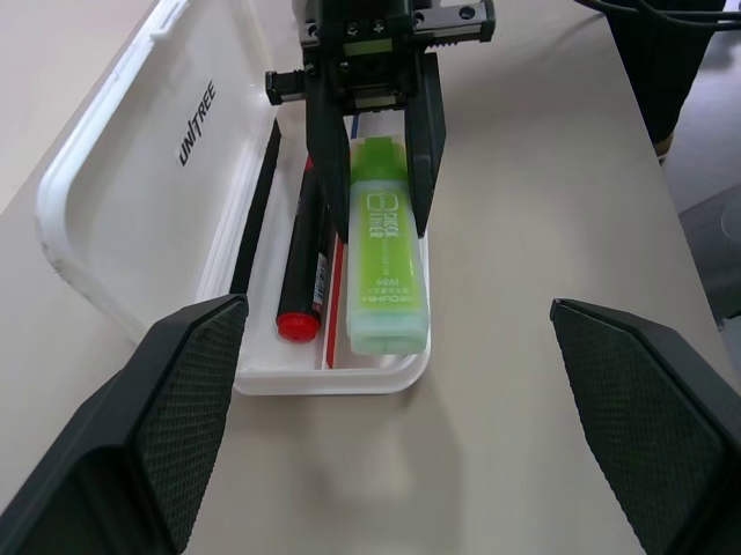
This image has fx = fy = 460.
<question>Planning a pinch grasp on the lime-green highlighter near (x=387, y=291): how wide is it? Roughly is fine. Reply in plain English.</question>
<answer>About 25 millimetres, judging by the image.</answer>
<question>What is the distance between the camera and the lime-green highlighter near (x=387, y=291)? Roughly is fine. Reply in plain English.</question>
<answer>About 142 millimetres from the camera.</answer>
